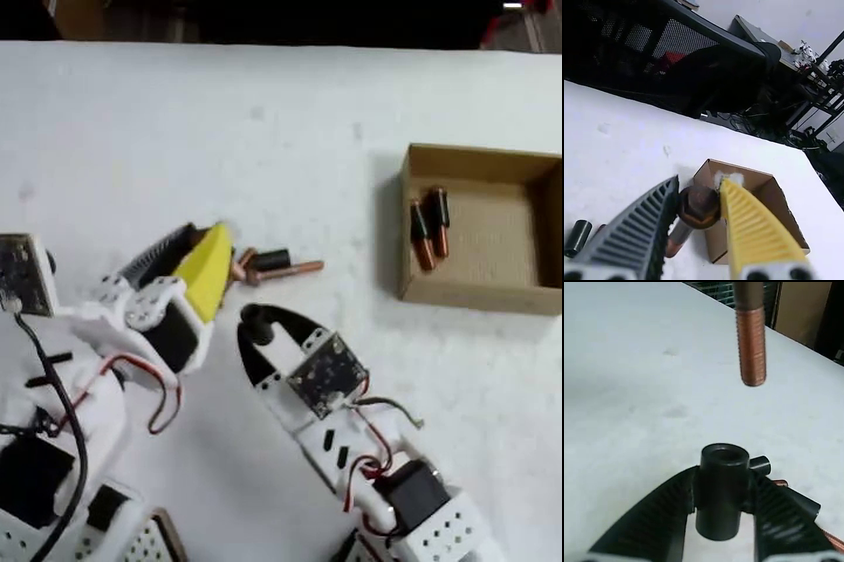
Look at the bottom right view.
Query: Of pixel 749,348 and the black sleeve seen at 722,465, which sits deeper in the scene?
Result: black sleeve seen at 722,465
Query: Which object has the greater depth, pixel 566,470 or pixel 815,452?
Result: pixel 815,452
Query: How far apart are the black sleeve seen at 722,465 and pixel 771,362 in real space, point to point (cm)? Just the number.
Result: 32.3
Query: From the camera's viewpoint, is pixel 703,394 closer in than pixel 576,297? Reply YES or NO.
Result: YES.
Query: What's the camera depth reading for pixel 689,388 (cm)? Just the number.
Result: 33.3
